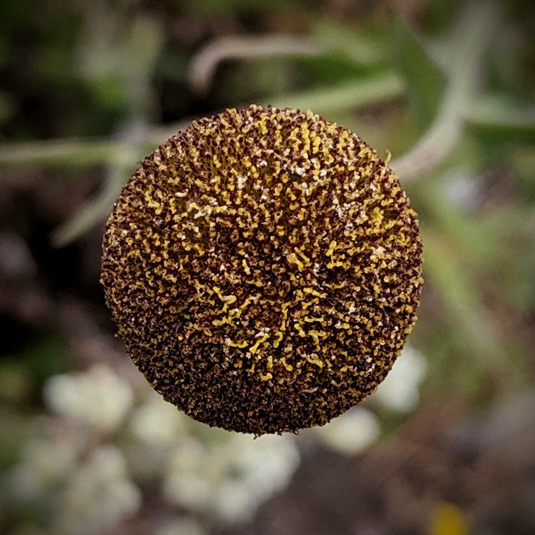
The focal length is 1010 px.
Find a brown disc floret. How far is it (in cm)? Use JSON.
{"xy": [262, 268], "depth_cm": 5.8}
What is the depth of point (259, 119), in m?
0.060
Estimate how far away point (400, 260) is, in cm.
5.9
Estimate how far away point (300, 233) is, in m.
0.058
